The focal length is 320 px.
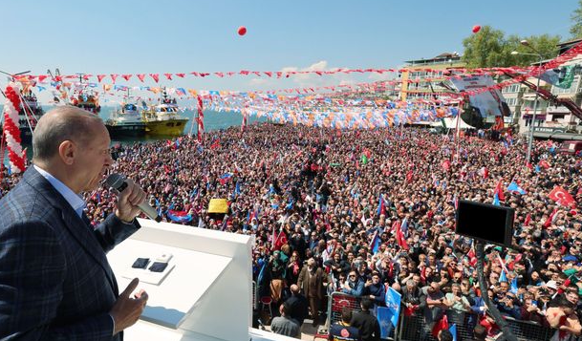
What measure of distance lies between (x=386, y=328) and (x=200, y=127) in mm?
20592

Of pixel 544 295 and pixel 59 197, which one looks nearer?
pixel 59 197

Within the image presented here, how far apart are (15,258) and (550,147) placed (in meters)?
32.2

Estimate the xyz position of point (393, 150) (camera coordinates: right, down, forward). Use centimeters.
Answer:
(722, -141, 2274)

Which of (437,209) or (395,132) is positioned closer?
(437,209)

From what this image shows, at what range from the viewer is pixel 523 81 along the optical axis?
47.6 ft

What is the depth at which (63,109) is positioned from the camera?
121cm

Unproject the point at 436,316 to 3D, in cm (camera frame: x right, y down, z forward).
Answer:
(236, 238, 521)

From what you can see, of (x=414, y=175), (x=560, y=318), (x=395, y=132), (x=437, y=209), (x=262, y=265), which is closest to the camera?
(x=560, y=318)

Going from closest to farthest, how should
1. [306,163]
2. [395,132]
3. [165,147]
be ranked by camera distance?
[306,163] < [165,147] < [395,132]

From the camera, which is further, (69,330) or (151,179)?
(151,179)

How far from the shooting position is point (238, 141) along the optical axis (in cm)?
2849

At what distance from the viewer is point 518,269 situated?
6.53 m

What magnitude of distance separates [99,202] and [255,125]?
35.8m

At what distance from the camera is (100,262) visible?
1262mm

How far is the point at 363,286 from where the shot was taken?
5.77 meters

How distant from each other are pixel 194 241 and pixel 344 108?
22.0 m

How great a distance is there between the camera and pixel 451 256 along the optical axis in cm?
719

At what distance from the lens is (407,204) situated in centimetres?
1139

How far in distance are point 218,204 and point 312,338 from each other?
6627 mm

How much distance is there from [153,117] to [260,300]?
58.2 meters

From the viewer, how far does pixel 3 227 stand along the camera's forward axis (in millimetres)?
942

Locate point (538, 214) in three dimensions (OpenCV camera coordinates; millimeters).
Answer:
(8006, 1427, 10463)
